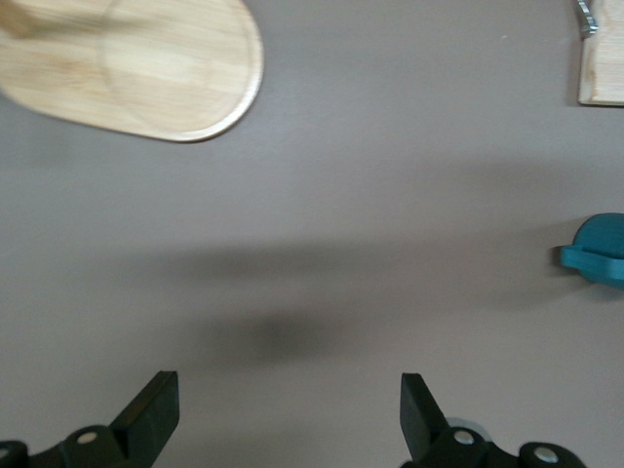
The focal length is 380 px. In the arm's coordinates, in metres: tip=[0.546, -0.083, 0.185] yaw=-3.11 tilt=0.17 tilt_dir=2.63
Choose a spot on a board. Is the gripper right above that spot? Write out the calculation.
Board: pixel (166, 68)
Going straight down, the gripper lands at: (274, 270)
Gap right in the picture ≈ -0.082 m
Gap up in the picture ≈ 0.175 m
Picture right, in the arm's axes = (cos(yaw), sin(yaw)) = (cos(-3.11), sin(-3.11)) = (-1.000, -0.032)
Picture up, in the arm's axes = (-sin(yaw), cos(yaw)) = (0.032, -1.000)
Move = gap right · picture right + gap up · picture up = -0.082 · (-1.000, -0.032) + 0.175 · (0.032, -1.000) = (0.088, -0.172) m
New position = tip + move = (0.546, -0.083) + (0.088, -0.172) = (0.634, -0.255) m
Distance to move = √(0.088² + (-0.172)²) = 0.193 m
Lined up (within 0.02 m)? 0.193 ≥ 0.02, so no
